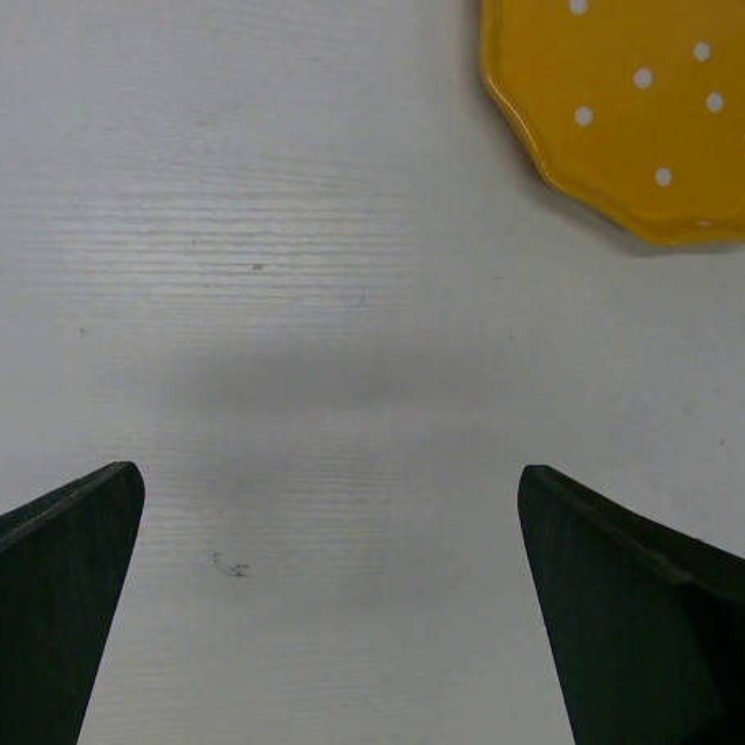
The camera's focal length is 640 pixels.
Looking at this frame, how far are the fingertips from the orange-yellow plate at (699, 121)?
Around 0.237 meters, I'd say.

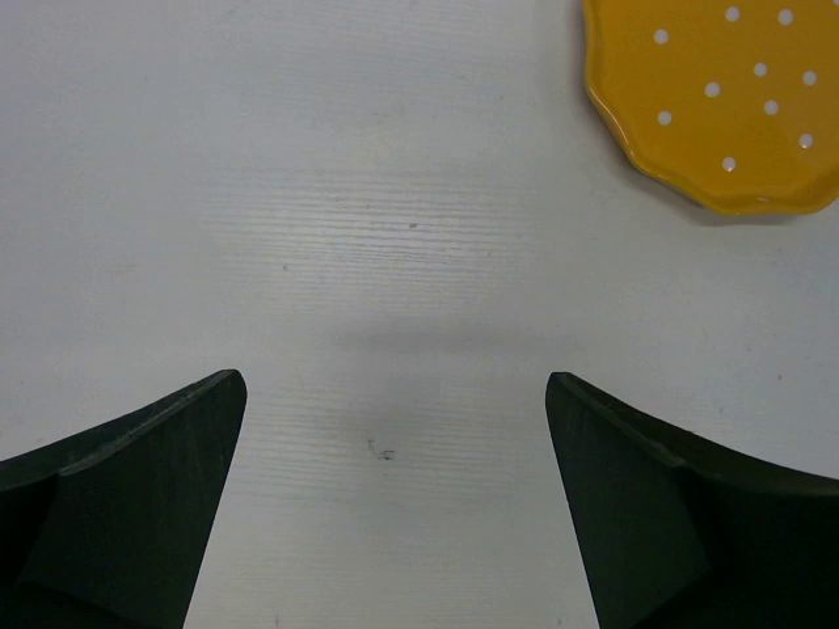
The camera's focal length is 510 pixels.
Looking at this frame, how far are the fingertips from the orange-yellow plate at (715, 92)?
Around 0.254 meters, I'd say.

